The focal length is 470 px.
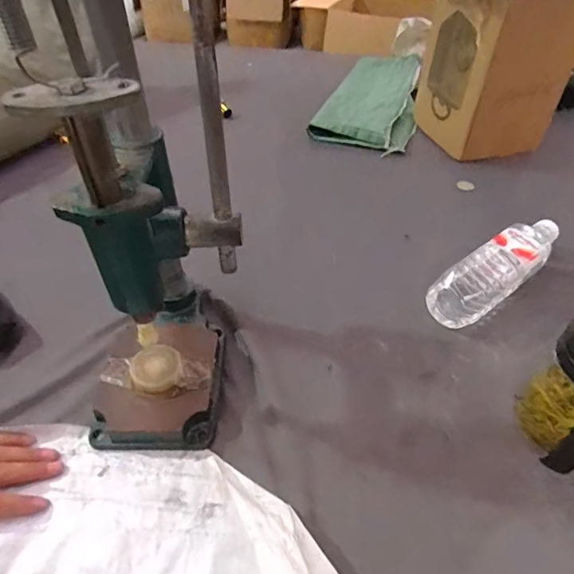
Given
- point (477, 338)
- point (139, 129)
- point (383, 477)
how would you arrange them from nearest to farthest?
1. point (139, 129)
2. point (383, 477)
3. point (477, 338)

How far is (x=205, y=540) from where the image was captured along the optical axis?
1.264 feet

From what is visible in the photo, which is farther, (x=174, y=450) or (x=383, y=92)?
(x=383, y=92)

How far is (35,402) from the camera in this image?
478 millimetres

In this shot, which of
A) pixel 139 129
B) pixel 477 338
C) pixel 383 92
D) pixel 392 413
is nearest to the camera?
pixel 139 129

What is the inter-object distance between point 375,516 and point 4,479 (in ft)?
1.069

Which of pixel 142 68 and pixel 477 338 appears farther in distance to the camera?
pixel 142 68

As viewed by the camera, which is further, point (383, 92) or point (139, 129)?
point (383, 92)

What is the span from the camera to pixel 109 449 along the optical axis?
44.4 cm

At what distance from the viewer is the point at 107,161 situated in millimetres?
301

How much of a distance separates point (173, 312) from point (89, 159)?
0.255 metres

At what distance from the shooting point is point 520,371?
0.500 m

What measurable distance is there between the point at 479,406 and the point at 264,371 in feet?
0.746

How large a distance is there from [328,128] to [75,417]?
635mm

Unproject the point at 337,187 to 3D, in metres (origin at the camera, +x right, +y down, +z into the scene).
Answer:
(0.088, -0.173, 0.812)

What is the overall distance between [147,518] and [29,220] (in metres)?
0.522

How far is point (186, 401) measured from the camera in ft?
1.474

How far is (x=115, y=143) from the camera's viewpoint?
389mm

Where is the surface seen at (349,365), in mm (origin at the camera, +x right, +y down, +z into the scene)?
(70, 88, 521)

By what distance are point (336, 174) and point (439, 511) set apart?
574mm

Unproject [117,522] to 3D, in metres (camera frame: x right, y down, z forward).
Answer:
(-0.143, 0.198, 0.392)

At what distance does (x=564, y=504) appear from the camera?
41.2cm

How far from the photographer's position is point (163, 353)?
468 mm
